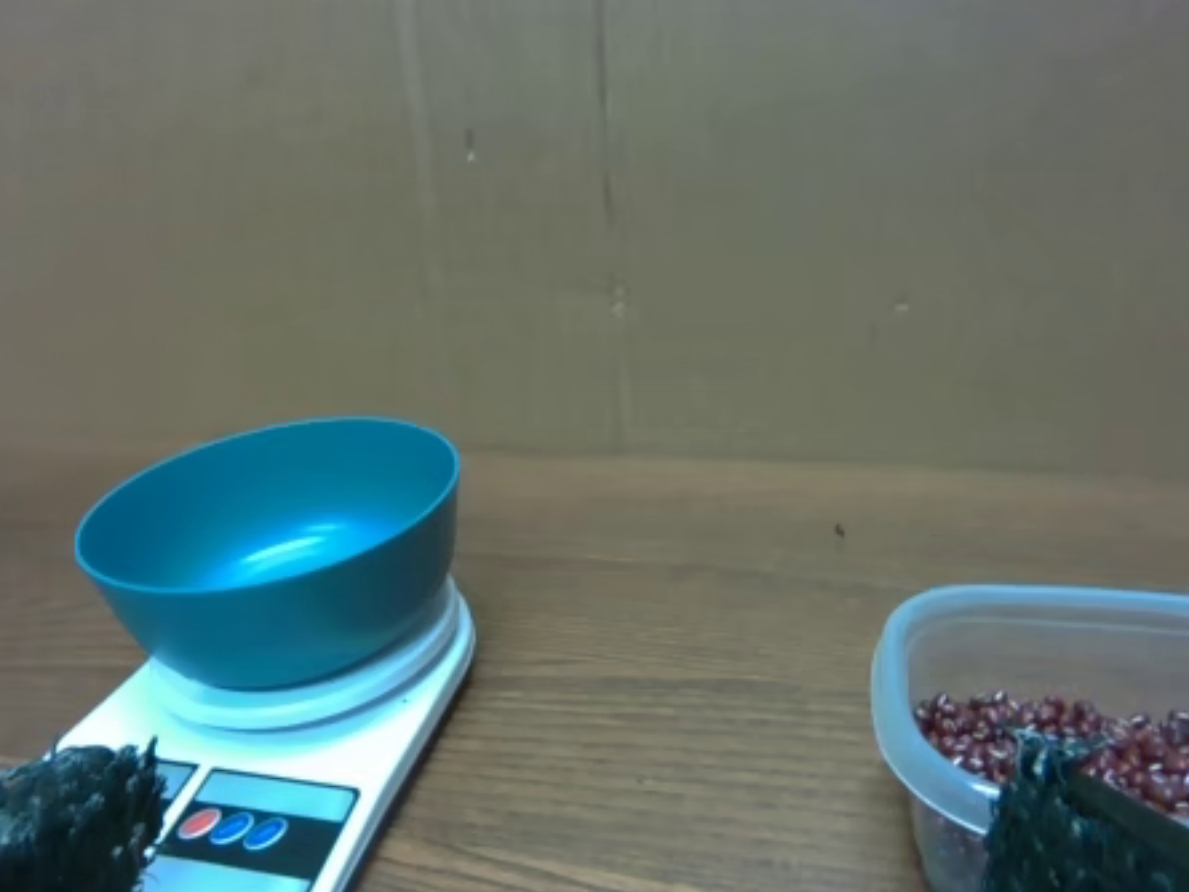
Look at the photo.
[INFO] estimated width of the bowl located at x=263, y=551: 5 inches
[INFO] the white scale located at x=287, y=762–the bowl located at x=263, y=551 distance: 6 inches
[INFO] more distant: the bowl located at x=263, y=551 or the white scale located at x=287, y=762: the bowl
